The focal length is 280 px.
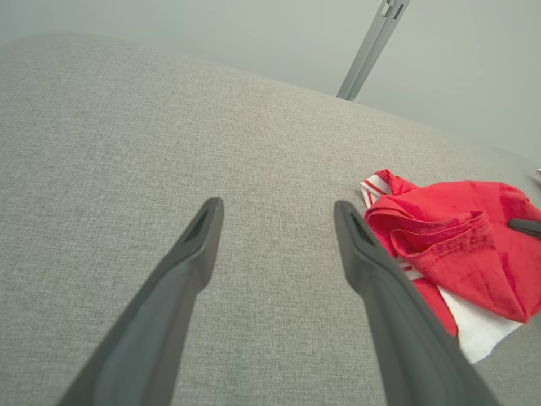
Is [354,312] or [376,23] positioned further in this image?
[376,23]

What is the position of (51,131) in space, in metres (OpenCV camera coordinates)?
(-0.197, -0.065, 0.235)

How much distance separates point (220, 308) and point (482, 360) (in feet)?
0.745

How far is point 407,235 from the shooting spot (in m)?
0.242

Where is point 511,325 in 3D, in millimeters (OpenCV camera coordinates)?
(220, 112, 245)

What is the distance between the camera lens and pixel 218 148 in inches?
10.98

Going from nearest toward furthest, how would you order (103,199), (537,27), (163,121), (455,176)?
(103,199), (163,121), (455,176), (537,27)

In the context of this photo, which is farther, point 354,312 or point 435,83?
point 435,83

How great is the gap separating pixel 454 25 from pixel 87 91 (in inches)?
31.72

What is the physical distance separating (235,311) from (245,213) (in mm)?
81

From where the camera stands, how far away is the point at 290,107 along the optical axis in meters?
0.377

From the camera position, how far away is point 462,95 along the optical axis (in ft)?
2.544

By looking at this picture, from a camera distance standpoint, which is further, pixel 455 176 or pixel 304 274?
pixel 455 176

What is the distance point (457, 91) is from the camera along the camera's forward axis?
0.765 meters

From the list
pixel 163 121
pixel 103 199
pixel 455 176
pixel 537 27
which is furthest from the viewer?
pixel 537 27

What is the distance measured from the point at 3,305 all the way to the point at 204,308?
0.119m

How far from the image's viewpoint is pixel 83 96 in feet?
0.901

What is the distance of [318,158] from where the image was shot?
1.034 ft

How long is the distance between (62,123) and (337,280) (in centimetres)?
28.5

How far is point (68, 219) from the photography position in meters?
0.192

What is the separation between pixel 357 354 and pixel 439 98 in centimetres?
83.6

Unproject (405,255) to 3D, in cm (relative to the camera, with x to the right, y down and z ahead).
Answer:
(11.4, 4.4, 23.4)

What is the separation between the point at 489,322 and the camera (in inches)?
9.39
